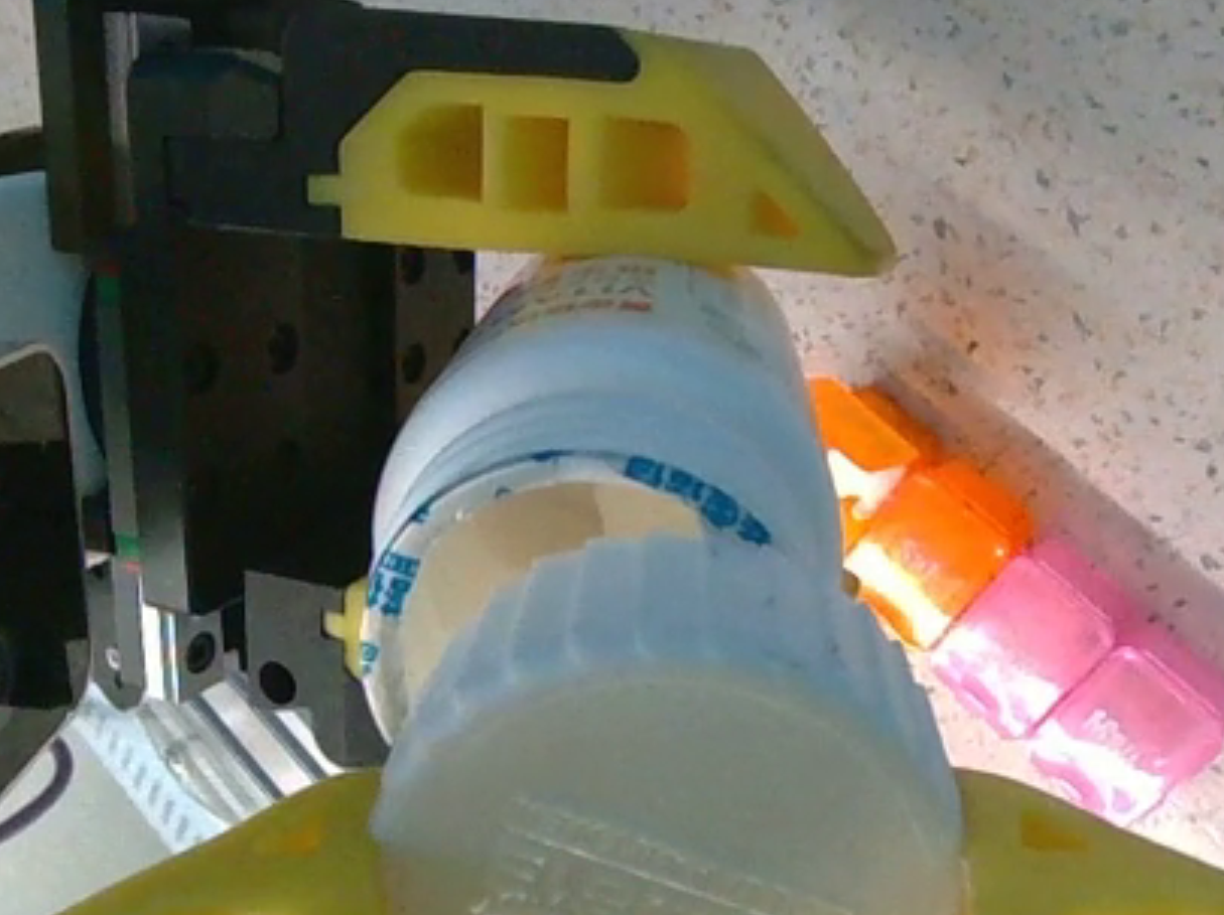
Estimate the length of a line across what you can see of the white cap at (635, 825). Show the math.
Physical size ≈ 3.8 cm
Edges: (376, 825), (959, 825)
Size in the image = 959 − 376 = 583 px
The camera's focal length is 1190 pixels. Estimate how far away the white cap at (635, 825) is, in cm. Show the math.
Depth = focal length × physical size ÷ size in the image = 1190 × 3.8 ÷ 583 = 7.8 cm
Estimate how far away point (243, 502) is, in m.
0.158
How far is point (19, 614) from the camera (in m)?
0.118
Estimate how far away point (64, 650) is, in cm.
12.7
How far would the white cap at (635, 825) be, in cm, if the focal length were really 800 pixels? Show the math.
Depth = focal length × physical size ÷ size in the image = 800 × 3.8 ÷ 583 = 5.2 cm
